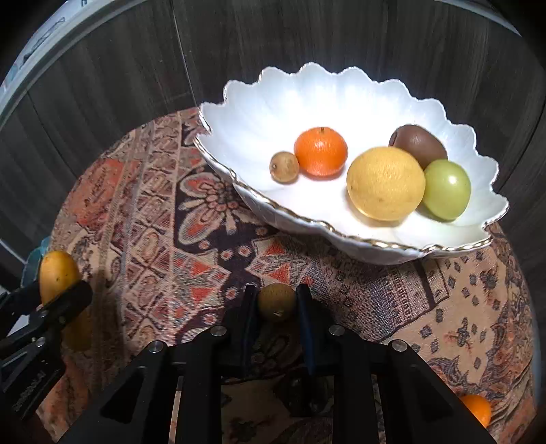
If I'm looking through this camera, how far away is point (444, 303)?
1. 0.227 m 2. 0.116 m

2

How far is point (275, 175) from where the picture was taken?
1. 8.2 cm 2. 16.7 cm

2

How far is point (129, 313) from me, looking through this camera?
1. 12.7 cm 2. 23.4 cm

1

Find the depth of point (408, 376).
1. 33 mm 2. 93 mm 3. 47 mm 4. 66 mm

3

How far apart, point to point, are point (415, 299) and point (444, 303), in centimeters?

3.0 cm

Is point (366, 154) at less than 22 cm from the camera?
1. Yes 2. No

1

